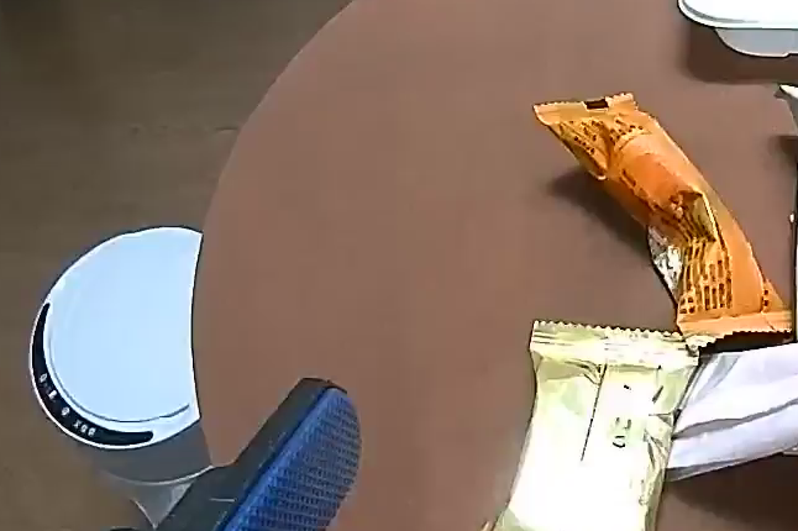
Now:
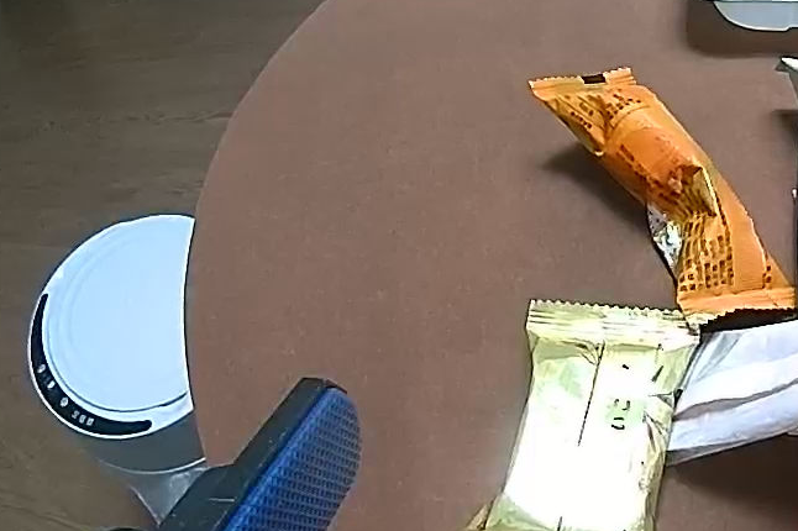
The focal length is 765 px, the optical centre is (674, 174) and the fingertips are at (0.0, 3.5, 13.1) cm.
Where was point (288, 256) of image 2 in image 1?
[295, 275]
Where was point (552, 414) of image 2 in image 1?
[555, 433]
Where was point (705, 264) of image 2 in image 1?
[705, 288]
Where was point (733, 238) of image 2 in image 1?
[731, 263]
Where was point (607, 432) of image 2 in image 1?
[608, 450]
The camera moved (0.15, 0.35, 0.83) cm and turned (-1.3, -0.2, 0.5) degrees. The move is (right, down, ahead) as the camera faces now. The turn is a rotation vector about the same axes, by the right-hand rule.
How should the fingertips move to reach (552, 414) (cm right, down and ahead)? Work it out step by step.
Match in image 1: (555, 433)
Lens distortion: too large to triangulate
Estimated depth ≈ 23.8 cm
Right of the camera ≈ -4.0 cm
Down from the camera ≈ 7.8 cm
Offset = (right, down, depth) − fingertips = (-4.0, 7.8, 23.8) − (0.0, 3.5, 13.1) = (-4.0, 4.3, 10.7) cm
Would closing now pinch that exact spot? no
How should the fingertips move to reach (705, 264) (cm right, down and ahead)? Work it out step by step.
Match in image 1: (705, 288)
Lens distortion: small
Without the rotation = (705, 288) rotated by (1.3, 0.2, -0.5) degrees = (708, 270)
Parallax in y = 270 − 264 = 6 px, too small to triangulate
Estimated depth ≈ 27.8 cm
Right of the camera = (x − centre x) × depth / focal length = (705 − 674) × 27.8 / 765 = 1.1 cm
Down from the camera = (y − centre y) × depth / focal length = (264 − 174) × 27.8 / 765 = 3.3 cm
Offset = (right, down, depth) − fingertips = (1.1, 3.3, 27.8) − (0.0, 3.5, 13.1) = (1.1, -0.2, 14.7) cm
Would closing now pinch that exact spot? no
